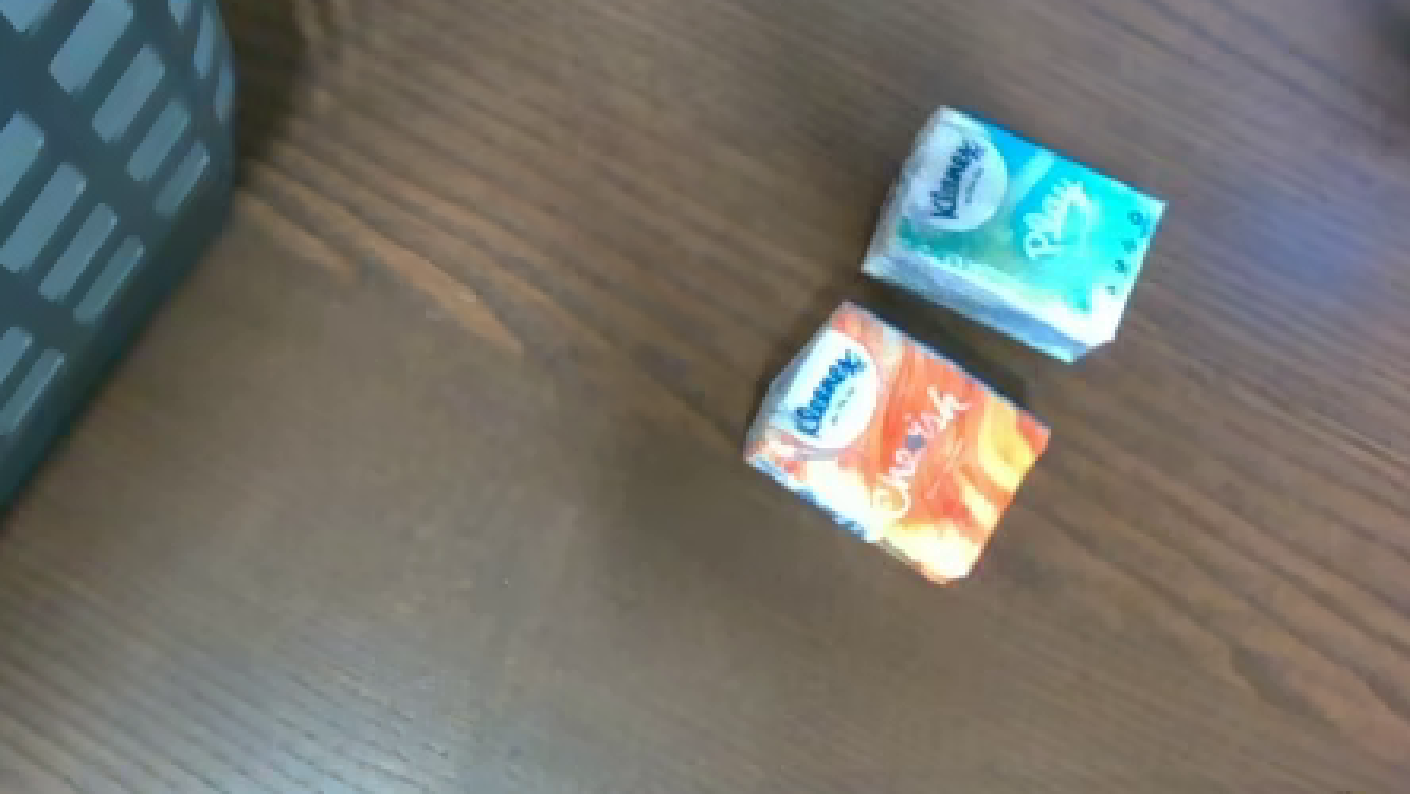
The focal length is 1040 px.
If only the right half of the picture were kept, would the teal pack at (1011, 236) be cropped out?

no

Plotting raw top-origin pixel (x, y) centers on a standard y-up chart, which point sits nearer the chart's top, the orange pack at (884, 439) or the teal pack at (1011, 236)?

the orange pack

